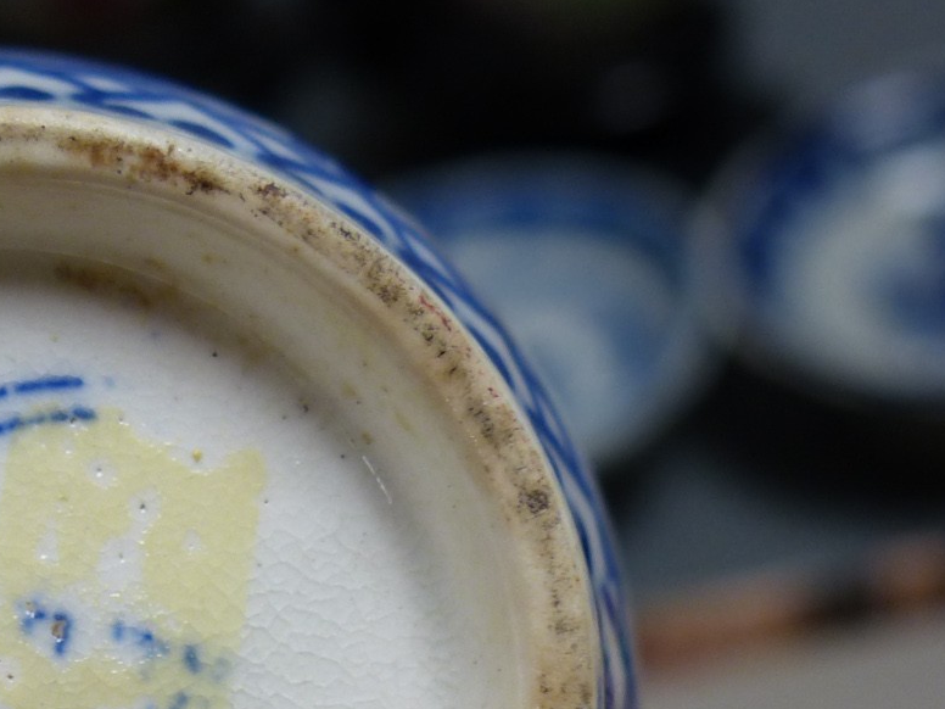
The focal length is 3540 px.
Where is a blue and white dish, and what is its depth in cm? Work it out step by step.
Location: (579, 284)
Opposite edges: (482, 162), (678, 412)
Span in the image = sqrt((678 - 482)^2 + (412 - 162)^2) = 318 px
Real span ≈ 4.5 cm
Depth = focal length * real span / span in the image = 3540 * 4.5 / 318 = 50.1 cm
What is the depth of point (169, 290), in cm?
26.5
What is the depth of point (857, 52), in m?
0.534
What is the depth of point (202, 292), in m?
0.265
